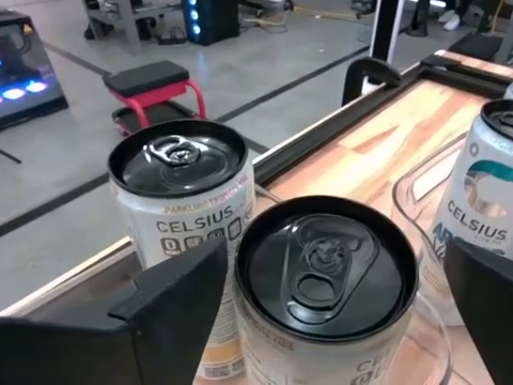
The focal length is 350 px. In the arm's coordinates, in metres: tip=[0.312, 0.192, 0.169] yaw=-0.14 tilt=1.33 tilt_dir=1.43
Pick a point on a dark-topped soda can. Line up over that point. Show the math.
Dark-topped soda can: at (323, 266)
Where the gripper would land: (338, 256)
Error right in the image ≈ -0.004 m
Error up in the image ≈ -0.006 m
Image right, in the arm's axes = (cos(yaw), sin(yaw)) = (cos(-0.14), sin(-0.14)) = (0.990, -0.140)
Image up, in the arm's axes = (-sin(yaw), cos(yaw)) = (0.140, 0.990)
Move = error right × image right + error up × image up = -0.004 × (0.990, -0.140) + (-0.006) × (0.140, 0.990) = (-0.005, -0.005) m
New position = tip + move = (0.312, 0.192) + (-0.005, -0.005) = (0.307, 0.187) m
Distance to move = √((-0.005)² + (-0.005)²) = 0.007 m
Lined up already (within 0.02 m)? 0.007 < 0.02, so yes
